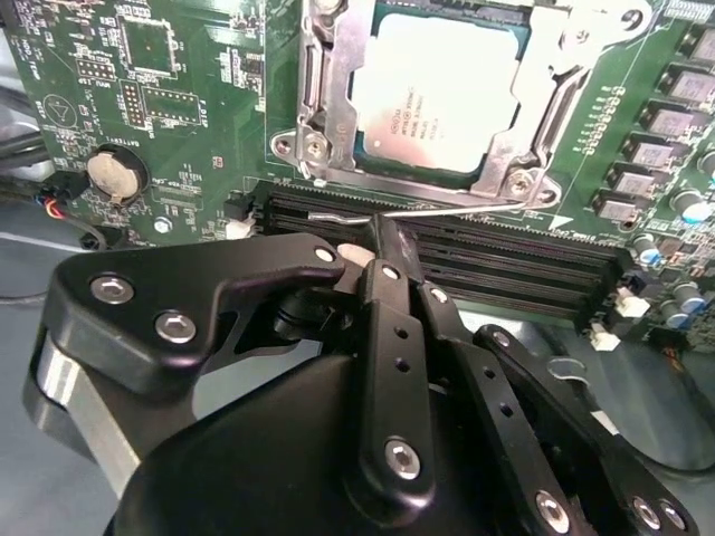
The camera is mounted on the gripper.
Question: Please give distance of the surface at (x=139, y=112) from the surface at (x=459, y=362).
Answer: The straight-line distance between the surface at (x=139, y=112) and the surface at (x=459, y=362) is 14.1 cm.

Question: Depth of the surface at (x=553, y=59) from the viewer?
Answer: Seen from the camera, the surface at (x=553, y=59) lies at a depth of 12.2 cm.

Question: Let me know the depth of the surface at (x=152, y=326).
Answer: Seen from the camera, the surface at (x=152, y=326) lies at a depth of 6.8 cm.

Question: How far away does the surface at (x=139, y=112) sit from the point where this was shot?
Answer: The surface at (x=139, y=112) is at a depth of 15.8 cm.

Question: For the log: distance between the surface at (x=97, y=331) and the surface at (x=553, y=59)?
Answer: The actual distance between the surface at (x=97, y=331) and the surface at (x=553, y=59) is close to 12.9 cm.

